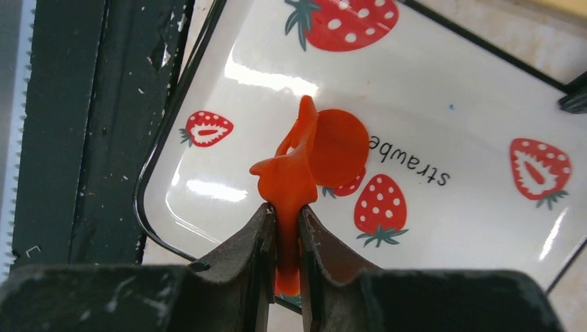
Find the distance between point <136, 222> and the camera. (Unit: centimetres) Point <136, 222> sits 27.2 centimetres from the camera.
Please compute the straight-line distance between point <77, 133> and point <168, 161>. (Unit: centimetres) The distance from point <77, 133> to point <168, 161> is 7.9 centimetres.
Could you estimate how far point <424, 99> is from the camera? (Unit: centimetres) Along the camera's viewing axis, point <424, 99> is 24.1 centimetres out.
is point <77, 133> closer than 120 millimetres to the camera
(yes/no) No.
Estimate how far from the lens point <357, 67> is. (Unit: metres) Measured from the camera, point <357, 67> is 0.239 metres away.
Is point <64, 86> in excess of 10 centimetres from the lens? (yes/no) Yes.
